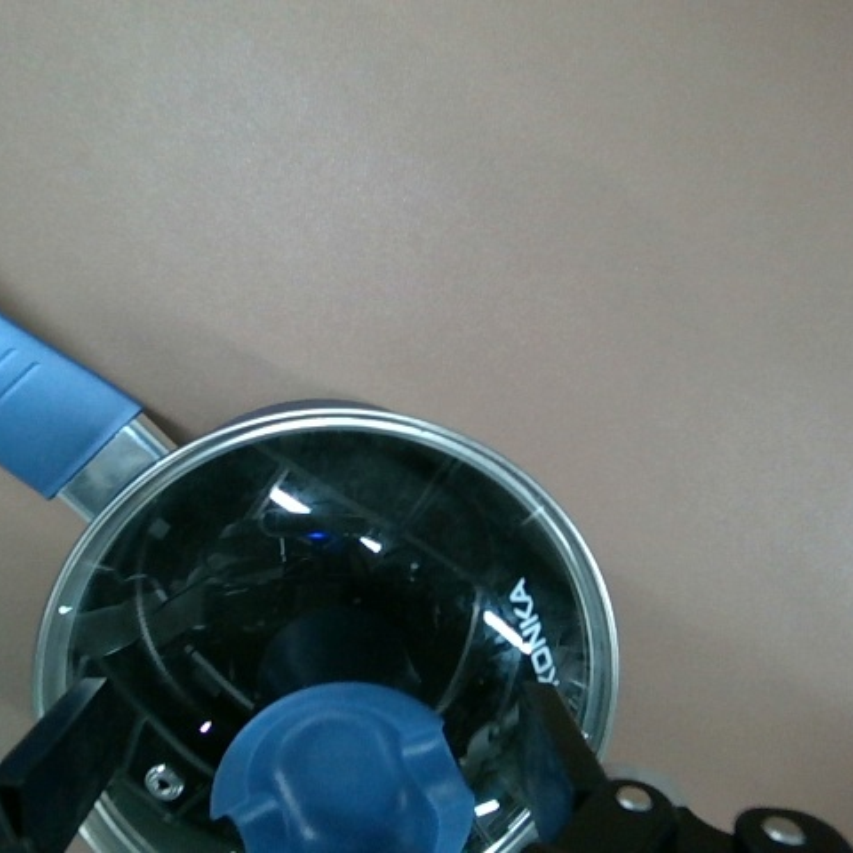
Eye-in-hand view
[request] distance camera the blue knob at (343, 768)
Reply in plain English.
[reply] Measured from the camera, the blue knob at (343, 768) is 14.6 centimetres away.
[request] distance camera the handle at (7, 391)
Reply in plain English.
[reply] Measured from the camera, the handle at (7, 391) is 18.3 centimetres away.
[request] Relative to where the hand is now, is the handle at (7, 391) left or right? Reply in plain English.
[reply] Horizontally, the handle at (7, 391) is offset from the gripper to the left.
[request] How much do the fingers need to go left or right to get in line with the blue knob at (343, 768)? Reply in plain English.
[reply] For the fingers to line up with the blue knob at (343, 768), the hand should shift 0.6 centimetres to the right.
